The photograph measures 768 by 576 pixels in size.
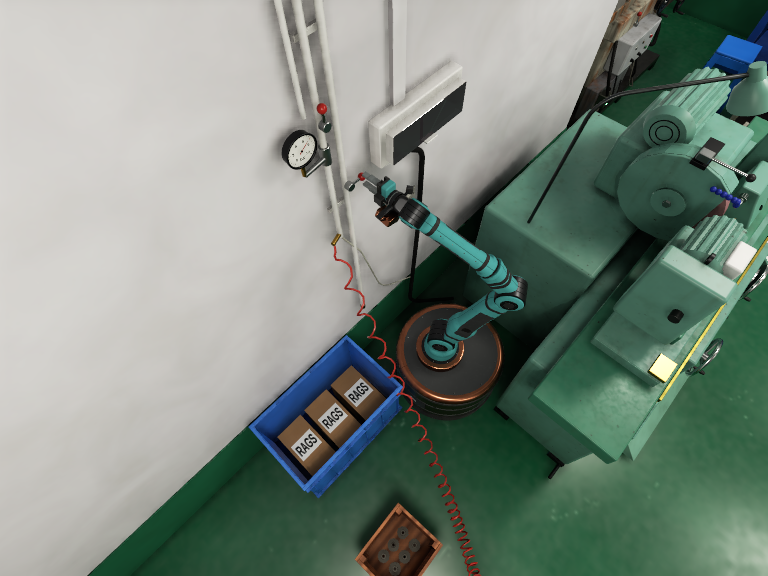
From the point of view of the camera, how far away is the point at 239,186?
125.0 cm

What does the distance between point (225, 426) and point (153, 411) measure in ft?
1.84

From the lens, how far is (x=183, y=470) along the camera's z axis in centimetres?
207.4

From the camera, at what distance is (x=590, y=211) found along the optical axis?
2.21 metres

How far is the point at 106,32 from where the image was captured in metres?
0.79

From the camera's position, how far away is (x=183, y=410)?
175.3cm

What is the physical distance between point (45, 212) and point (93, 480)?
3.745 feet

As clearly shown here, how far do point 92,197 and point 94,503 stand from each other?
1332 millimetres

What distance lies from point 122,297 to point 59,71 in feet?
1.92

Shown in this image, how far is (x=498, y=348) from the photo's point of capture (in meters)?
2.44

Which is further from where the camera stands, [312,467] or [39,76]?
[312,467]

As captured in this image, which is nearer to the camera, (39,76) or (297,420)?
(39,76)

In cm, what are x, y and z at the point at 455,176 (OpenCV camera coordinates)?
(37.4, -58.4, 233.5)

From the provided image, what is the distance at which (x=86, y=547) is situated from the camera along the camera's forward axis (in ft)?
6.05

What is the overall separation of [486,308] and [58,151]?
1.48m

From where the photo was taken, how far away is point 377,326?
285.6 centimetres

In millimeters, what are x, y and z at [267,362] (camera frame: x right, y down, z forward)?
(-532, 340, 2037)

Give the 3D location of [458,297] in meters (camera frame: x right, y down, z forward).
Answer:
(0.517, 0.066, 3.098)

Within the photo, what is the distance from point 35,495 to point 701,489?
3085 mm

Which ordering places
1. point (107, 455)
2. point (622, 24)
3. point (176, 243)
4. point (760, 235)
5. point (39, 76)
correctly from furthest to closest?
point (622, 24)
point (760, 235)
point (107, 455)
point (176, 243)
point (39, 76)

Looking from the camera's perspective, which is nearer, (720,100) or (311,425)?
(720,100)

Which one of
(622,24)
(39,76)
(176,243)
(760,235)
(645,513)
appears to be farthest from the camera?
(622,24)

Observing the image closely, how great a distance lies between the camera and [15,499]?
53.19 inches
